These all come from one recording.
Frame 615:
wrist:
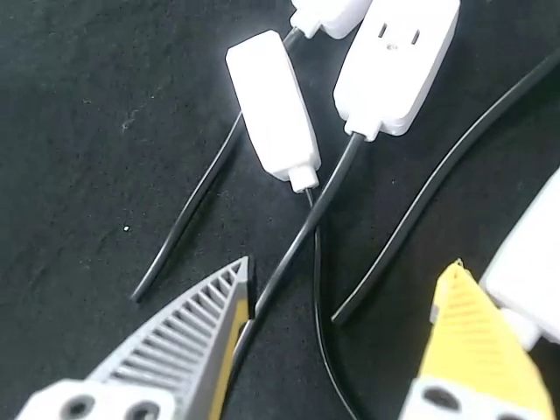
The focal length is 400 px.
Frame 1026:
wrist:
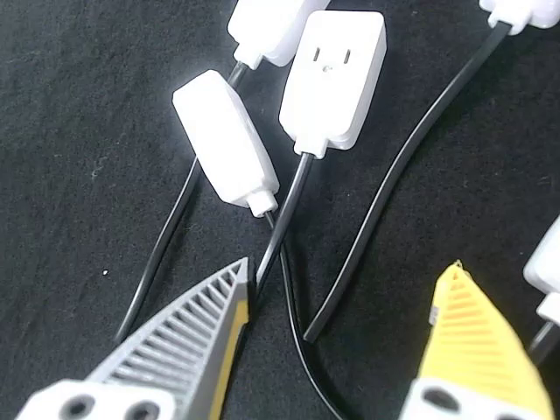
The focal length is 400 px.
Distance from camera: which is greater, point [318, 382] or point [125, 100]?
Point [125, 100]

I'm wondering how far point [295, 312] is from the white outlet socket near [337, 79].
8.8 cm

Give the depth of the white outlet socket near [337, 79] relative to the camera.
14.7 cm

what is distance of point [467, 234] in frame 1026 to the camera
13.8 cm

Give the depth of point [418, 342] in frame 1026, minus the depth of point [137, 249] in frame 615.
-4.1 cm

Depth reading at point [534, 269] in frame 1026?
11.6 cm

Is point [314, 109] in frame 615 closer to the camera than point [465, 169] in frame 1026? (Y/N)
N

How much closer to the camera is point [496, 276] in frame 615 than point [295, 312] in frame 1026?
3.3 cm

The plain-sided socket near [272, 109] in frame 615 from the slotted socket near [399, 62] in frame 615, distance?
4.7 cm

